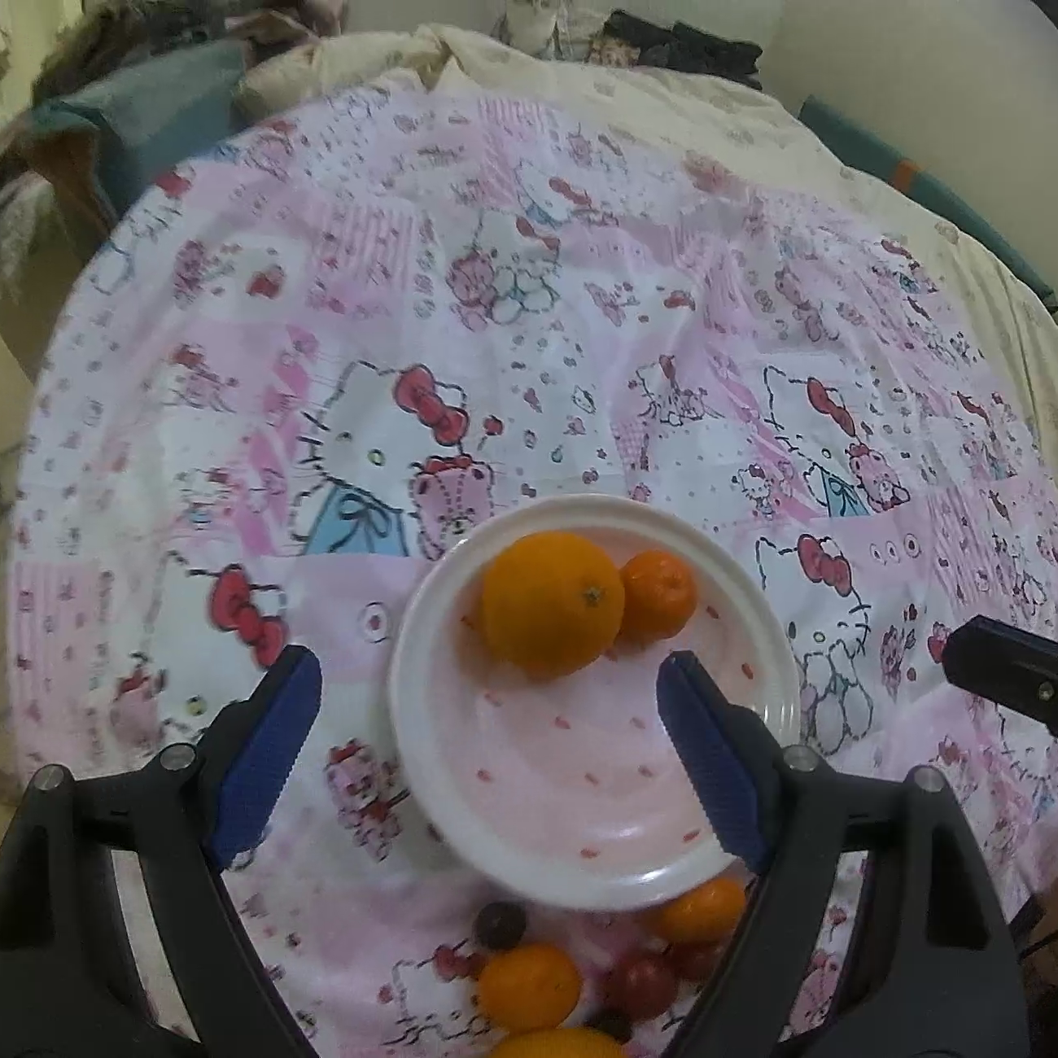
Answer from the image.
Q1. Is the pink plate at (558,788) farther from the camera than the Hello Kitty cloth at (391,317)? Answer farther if so, closer if not.
A1. Closer

Q2. Relative to the Hello Kitty cloth at (391,317), where is the large orange at (554,592) along the camera's left/right, up/down and forward/back axes? No need to be exact.
A2. 4in to the right; 7in down; 5in back

Q3. Which way, left or right, should the Hello Kitty cloth at (391,317) be dragged across the image to reach the pink plate at (558,788)?
A3. Right

Q4. Which vertical direction in the frame gets the large orange at (554,592) over to the pink plate at (558,788)?
A4. Down

Q5. Given a maximum jaw aperture of 1in, is the large orange at (554,592) too wide to be grasped between the jaws?
A5. Yes

